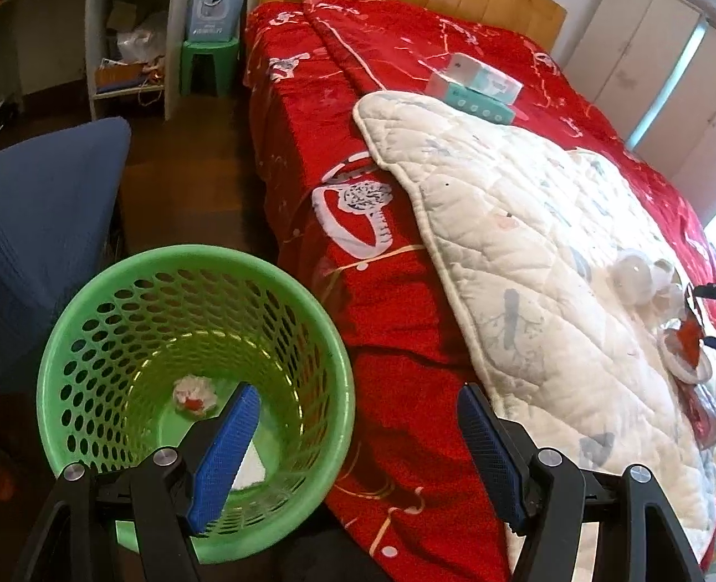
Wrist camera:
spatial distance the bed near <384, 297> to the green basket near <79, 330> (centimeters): 28.8
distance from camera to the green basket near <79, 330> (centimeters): 22.8
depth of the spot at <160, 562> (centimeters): 3.9
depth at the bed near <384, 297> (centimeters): 31.6
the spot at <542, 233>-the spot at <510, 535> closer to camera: spot at <510, 535>
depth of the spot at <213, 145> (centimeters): 111.5
